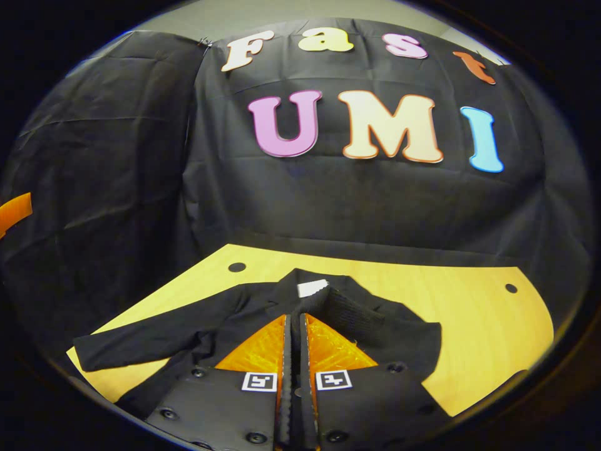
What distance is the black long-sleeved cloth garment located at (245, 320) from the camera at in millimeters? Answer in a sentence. The estimated depth of the black long-sleeved cloth garment located at (245, 320) from the camera is 295 millimetres.
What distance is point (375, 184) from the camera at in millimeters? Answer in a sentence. The estimated depth of point (375, 184) from the camera is 671 millimetres.
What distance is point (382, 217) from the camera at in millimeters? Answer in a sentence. The estimated depth of point (382, 217) from the camera is 694 millimetres.
